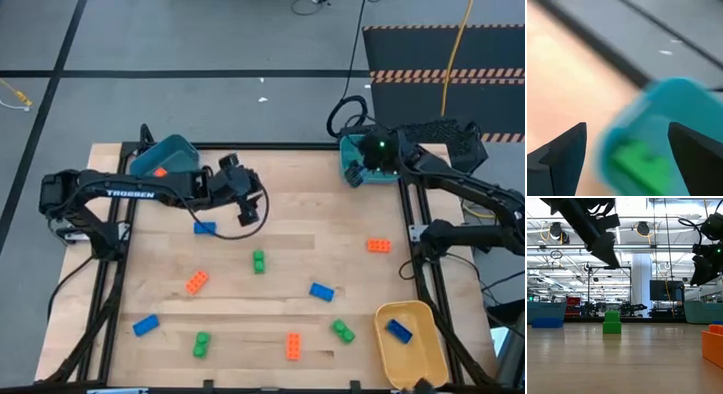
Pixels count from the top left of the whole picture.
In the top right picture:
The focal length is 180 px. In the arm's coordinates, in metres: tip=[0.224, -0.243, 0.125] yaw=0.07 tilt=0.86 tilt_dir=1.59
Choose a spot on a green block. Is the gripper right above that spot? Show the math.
Green block: pixel (639, 160)
Going straight down, the gripper lands at: (613, 162)
Gap right in the picture ≈ 0.034 m
Gap up in the picture ≈ 0.003 m
Picture right, in the arm's axes = (cos(yaw), sin(yaw)) = (cos(0.07), sin(0.07)) = (0.998, 0.070)
Picture up, in the arm's axes = (-sin(yaw), cos(yaw)) = (-0.070, 0.998)
Move = gap right * picture right + gap up * picture up = 0.034 * (0.998, 0.070) + 0.003 * (-0.070, 0.998) = (0.034, 0.005) m
Target = tip + move = (0.224, -0.243) + (0.034, 0.005) = (0.258, -0.238) m
Distance to move = sqrt(0.034^2 + 0.005^2) = 0.034 m
Lined up (within 0.02 m)? 0.034 >= 0.02, so no
